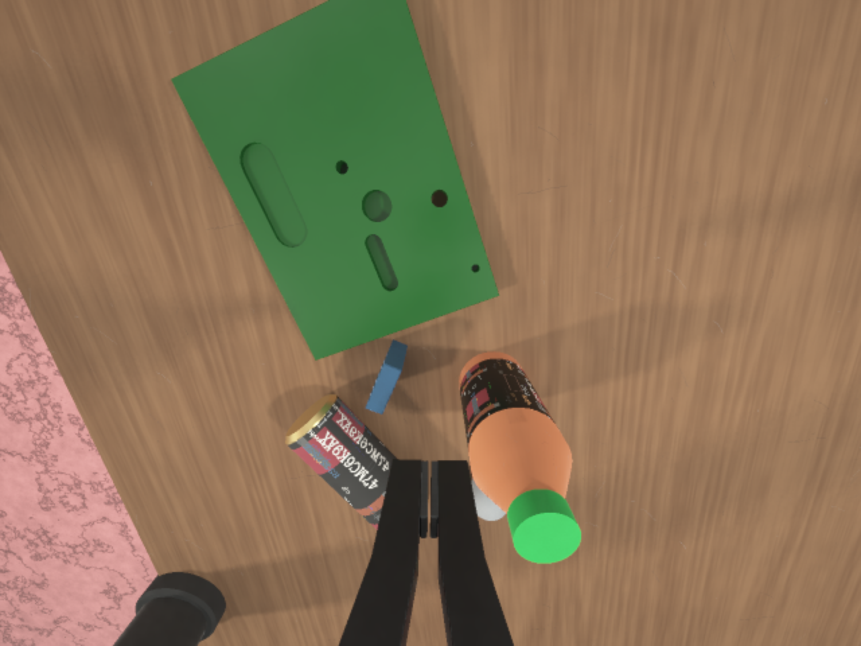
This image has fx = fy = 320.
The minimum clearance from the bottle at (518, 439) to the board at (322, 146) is 1.9 in.
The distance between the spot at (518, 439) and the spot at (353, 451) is 5.7 in.
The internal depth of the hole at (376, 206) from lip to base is 0.4 in.
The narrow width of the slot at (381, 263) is 0.5 in.
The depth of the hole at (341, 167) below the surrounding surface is 0.5 in.
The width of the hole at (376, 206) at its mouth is 0.9 in.
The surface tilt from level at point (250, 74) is 0°.
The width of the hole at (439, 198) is 0.5 in.
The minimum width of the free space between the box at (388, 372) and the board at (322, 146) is 0.4 in.
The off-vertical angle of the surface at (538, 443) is 29°.
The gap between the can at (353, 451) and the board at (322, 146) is 1.3 in.
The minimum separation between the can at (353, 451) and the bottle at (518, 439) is 3.1 in.
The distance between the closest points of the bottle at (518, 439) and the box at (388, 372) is 2.1 in.
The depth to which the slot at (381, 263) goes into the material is 0.4 in.
